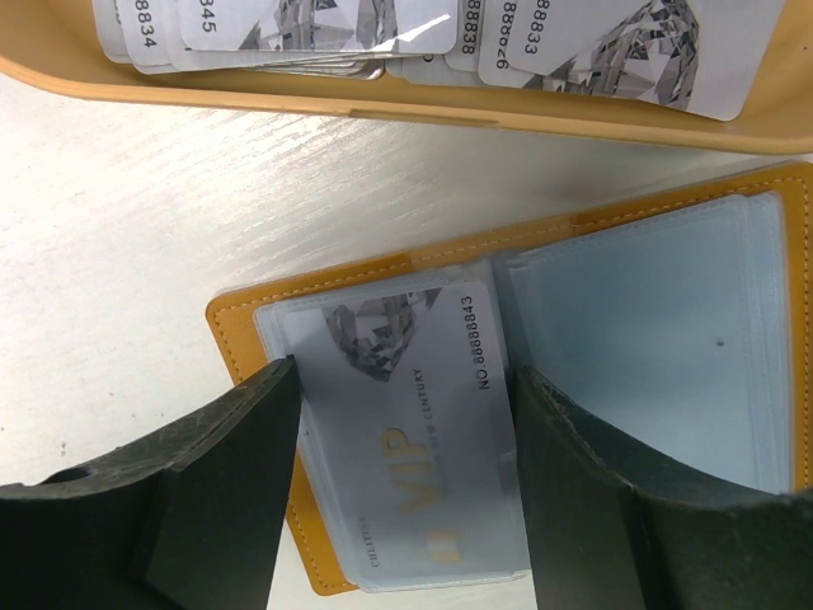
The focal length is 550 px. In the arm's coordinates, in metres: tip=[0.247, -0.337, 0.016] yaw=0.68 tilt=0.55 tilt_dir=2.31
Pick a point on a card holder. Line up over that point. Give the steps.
Card holder: at (790, 181)
Where the gripper would land: (409, 372)
Offset right in the image ≈ 0.094 m
Offset up in the image ≈ 0.050 m
Image right, in the arm's axes = (cos(yaw), sin(yaw)) = (cos(0.68), sin(0.68)) = (0.778, 0.629)
Image up, in the arm's axes = (-sin(yaw), cos(yaw)) = (-0.629, 0.778)
Move = offset right · image right + offset up · image up = 0.094 · (0.778, 0.629) + 0.050 · (-0.629, 0.778) = (0.042, 0.098) m
New position = tip + move = (0.247, -0.337) + (0.042, 0.098) = (0.289, -0.239) m
Distance to move = √(0.042² + 0.098²) = 0.107 m
Lined up before moving (within 0.02 m)? 0.107 ≥ 0.02, so no
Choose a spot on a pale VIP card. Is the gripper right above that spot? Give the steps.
Pale VIP card: at (405, 432)
Where the gripper would land: (409, 372)
Offset right in the image ≈ -0.001 m
Offset up in the image ≈ -0.016 m
Image right, in the arm's axes = (cos(yaw), sin(yaw)) = (cos(0.68), sin(0.68)) = (0.778, 0.629)
Image up, in the arm's axes = (-sin(yaw), cos(yaw)) = (-0.629, 0.778)
Move = offset right · image right + offset up · image up = -0.001 · (0.778, 0.629) + (-0.016) · (-0.629, 0.778) = (0.009, -0.013) m
New position = tip + move = (0.247, -0.337) + (0.009, -0.013) = (0.256, -0.350) m
Distance to move = √(0.009² + (-0.013)²) = 0.016 m
Lined up (within 0.02 m)? 0.016 < 0.02, so yes
